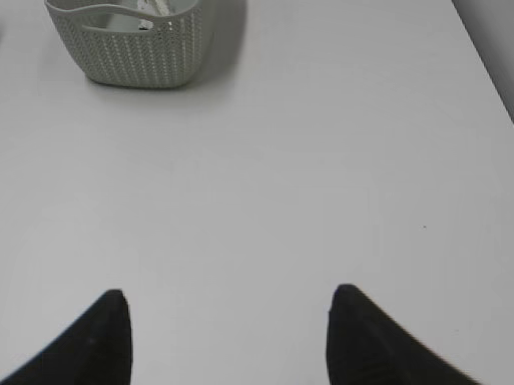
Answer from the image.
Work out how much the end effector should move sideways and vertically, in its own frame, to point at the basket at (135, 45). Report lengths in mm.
79 mm to the left and 34 mm up

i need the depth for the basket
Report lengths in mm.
~443 mm

